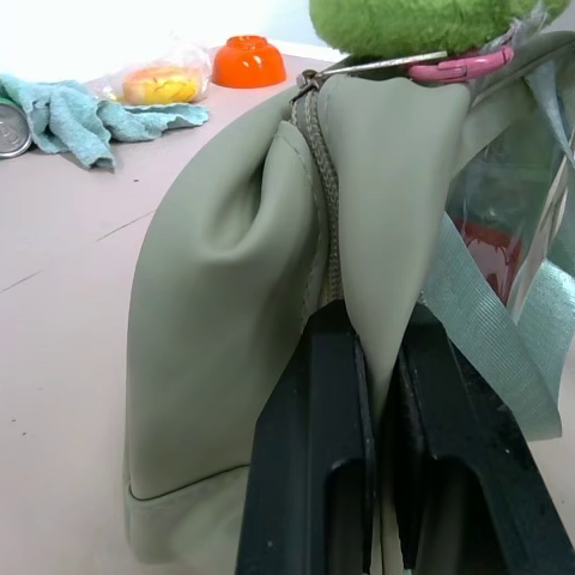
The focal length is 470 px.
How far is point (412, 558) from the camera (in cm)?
6.7
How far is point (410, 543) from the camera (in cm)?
6.6
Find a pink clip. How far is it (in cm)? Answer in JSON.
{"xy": [464, 68], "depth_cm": 9.4}
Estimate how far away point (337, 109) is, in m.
0.091
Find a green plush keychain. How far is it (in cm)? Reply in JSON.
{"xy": [379, 29], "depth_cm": 9.7}
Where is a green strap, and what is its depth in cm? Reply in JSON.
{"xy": [520, 356], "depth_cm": 12.5}
